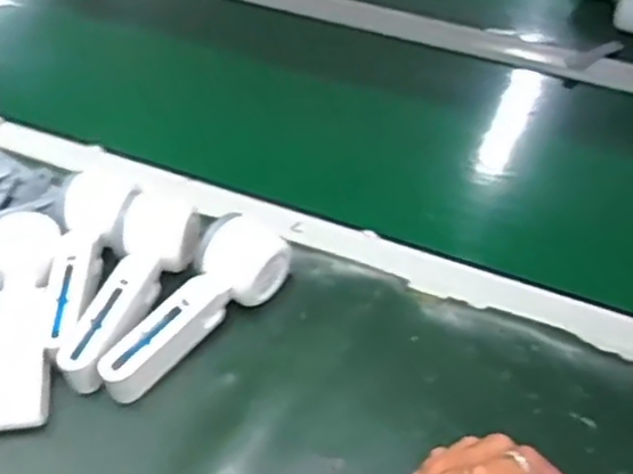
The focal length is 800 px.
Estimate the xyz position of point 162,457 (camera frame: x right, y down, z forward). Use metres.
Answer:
(-0.105, 0.151, 0.544)

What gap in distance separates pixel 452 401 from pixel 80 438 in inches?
10.34

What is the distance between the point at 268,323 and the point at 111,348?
0.412ft

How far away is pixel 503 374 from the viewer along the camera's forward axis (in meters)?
0.587

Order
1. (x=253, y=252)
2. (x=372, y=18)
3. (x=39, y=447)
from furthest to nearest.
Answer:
(x=372, y=18) → (x=253, y=252) → (x=39, y=447)

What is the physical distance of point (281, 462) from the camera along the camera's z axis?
54.8 centimetres

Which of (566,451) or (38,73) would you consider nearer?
(566,451)

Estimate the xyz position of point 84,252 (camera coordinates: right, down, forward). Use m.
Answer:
(-0.179, 0.012, 0.615)

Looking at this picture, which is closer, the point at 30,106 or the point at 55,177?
the point at 55,177

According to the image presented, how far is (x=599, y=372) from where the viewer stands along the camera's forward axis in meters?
0.587

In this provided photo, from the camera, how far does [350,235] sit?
689 mm

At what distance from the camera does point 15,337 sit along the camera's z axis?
0.564 m

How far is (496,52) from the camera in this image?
0.940 meters

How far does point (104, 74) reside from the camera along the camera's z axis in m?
1.075

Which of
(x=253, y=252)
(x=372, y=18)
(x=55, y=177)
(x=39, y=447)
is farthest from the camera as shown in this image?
(x=372, y=18)

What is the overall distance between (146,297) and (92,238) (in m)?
0.068

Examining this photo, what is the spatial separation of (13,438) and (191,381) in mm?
127

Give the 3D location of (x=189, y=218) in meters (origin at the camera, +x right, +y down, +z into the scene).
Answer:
(-0.101, -0.015, 0.638)

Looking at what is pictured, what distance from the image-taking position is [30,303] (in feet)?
1.910

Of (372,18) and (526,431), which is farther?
(372,18)

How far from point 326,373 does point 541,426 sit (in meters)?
0.155

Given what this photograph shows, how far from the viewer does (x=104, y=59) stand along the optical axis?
1.066 metres

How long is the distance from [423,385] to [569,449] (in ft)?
0.353
